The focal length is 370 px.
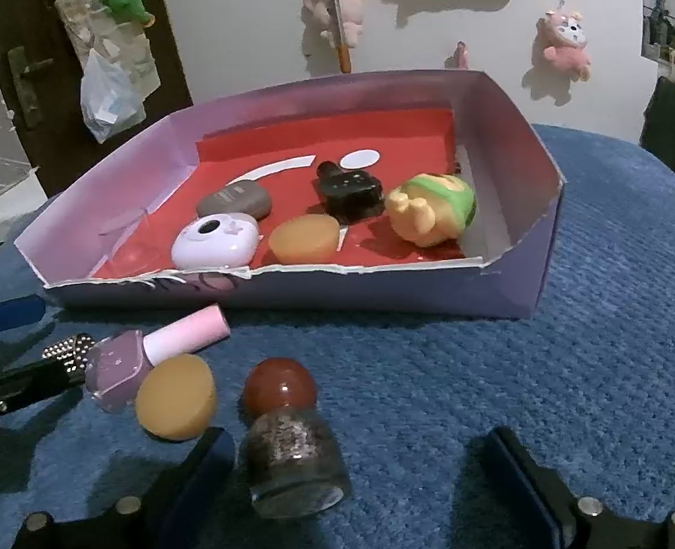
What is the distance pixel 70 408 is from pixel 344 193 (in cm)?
19.8

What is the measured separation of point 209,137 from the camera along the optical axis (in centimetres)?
35.0

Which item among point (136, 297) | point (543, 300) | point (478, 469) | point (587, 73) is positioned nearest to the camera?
point (478, 469)

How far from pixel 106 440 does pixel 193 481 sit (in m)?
0.097

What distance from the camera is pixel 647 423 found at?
0.095 meters

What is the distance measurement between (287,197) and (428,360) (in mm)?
173

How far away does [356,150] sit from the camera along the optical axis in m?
0.305

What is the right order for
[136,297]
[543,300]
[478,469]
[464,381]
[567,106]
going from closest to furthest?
[478,469]
[464,381]
[543,300]
[136,297]
[567,106]

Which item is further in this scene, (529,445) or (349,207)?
(349,207)

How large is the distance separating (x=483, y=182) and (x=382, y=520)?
223 millimetres

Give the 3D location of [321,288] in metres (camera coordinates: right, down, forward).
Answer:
(-0.007, 0.006, 0.147)

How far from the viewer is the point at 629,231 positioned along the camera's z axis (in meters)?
0.184

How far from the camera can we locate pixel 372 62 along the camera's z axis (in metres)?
1.146

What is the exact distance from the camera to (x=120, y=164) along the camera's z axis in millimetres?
285

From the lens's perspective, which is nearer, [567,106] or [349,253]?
[349,253]

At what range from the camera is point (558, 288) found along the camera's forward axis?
0.157 m

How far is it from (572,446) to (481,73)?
28.3 centimetres

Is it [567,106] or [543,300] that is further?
[567,106]

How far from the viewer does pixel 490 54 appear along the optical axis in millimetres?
1019

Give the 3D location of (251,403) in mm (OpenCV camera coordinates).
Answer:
(-31, 45, 120)

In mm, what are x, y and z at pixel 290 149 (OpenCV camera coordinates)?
(-45, -121, 333)

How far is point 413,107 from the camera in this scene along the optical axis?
0.960ft

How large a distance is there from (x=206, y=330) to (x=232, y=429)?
4.9 centimetres
